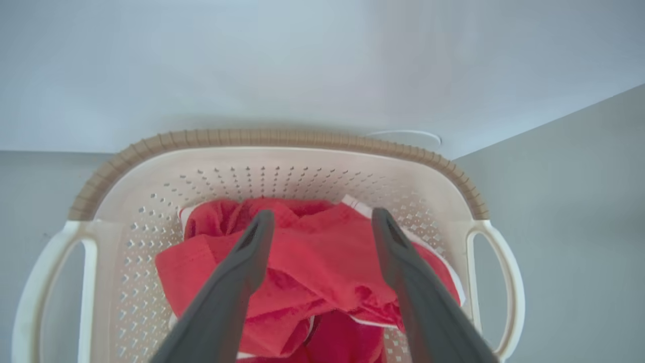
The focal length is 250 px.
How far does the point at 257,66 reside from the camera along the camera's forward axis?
132 mm

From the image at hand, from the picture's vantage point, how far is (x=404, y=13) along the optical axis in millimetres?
105

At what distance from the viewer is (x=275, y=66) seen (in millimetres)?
133

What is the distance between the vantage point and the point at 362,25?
0.110 m

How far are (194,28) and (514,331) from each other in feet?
0.764

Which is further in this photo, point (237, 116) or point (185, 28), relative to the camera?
point (237, 116)

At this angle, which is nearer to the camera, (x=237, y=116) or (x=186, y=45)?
(x=186, y=45)

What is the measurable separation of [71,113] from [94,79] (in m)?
0.056

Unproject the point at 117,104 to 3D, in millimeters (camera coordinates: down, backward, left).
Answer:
(-60, -154, 135)

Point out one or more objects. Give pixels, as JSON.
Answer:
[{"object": "basket", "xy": [282, 138]}, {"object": "clothes", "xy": [312, 261]}]

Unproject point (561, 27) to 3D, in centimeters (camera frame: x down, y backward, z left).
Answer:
(-8.6, -11.5, -12.0)

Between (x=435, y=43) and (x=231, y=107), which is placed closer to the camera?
(x=435, y=43)

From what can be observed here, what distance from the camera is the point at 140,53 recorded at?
11.5cm

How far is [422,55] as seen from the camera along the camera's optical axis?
133 mm

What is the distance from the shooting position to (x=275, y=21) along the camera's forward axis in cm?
10.5

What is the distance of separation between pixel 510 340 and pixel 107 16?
10.30 inches

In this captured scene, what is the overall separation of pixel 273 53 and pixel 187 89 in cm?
6.3

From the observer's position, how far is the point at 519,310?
14.1 centimetres
